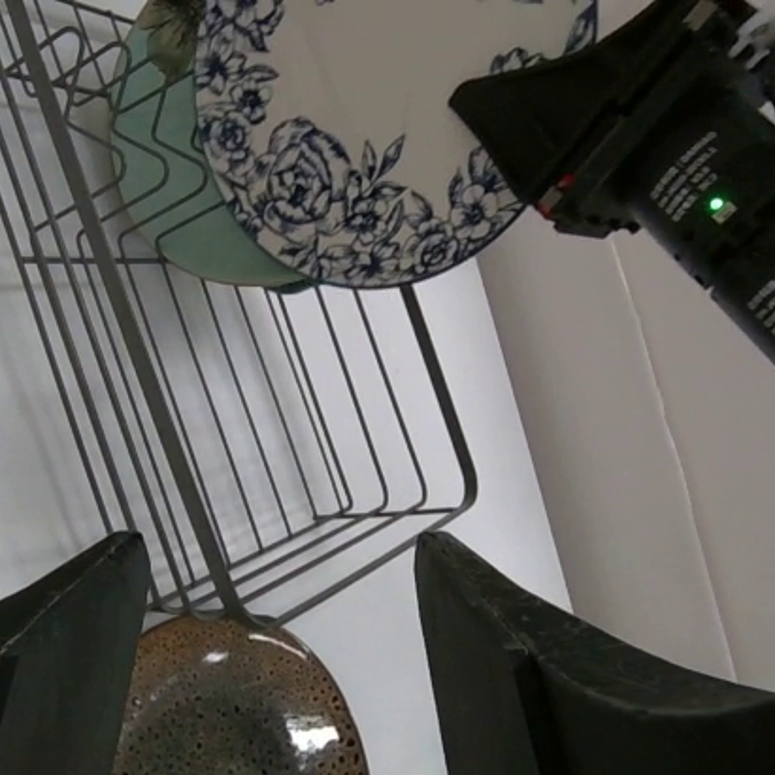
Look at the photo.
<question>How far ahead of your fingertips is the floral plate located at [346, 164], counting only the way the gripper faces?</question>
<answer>27.6 cm forward.</answer>
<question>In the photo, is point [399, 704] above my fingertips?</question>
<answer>No.</answer>
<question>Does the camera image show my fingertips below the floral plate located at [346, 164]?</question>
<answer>Yes.</answer>
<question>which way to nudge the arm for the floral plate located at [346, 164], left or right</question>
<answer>From what I can see, right.</answer>
